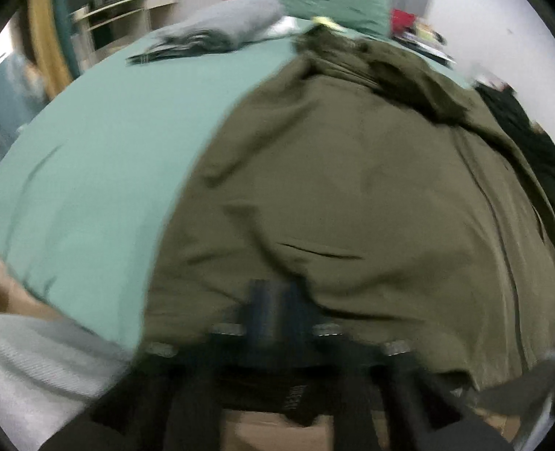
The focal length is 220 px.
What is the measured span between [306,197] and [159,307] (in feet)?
0.398

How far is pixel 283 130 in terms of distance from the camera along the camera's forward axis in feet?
0.620

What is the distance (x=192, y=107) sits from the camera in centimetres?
21.7

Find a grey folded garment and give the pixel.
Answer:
(213, 28)

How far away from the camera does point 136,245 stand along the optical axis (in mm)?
132

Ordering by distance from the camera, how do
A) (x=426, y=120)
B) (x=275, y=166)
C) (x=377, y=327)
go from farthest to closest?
(x=426, y=120)
(x=275, y=166)
(x=377, y=327)

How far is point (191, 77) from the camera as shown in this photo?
262 millimetres

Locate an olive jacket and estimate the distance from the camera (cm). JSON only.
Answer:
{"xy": [351, 191], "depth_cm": 16.3}

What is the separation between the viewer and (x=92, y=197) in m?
0.146

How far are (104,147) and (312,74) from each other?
282mm

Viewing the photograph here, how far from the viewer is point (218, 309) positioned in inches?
4.67

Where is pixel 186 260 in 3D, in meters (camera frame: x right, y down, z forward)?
(-0.056, 0.022, 0.129)

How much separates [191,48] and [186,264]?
43.2 cm

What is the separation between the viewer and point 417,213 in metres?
0.156

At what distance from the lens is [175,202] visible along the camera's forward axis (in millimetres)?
148

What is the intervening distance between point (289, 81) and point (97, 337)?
29.5cm

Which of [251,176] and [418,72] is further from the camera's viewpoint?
[418,72]

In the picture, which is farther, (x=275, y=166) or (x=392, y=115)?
(x=392, y=115)

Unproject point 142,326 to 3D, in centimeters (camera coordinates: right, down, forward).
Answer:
(-8.1, 6.1, 10.7)
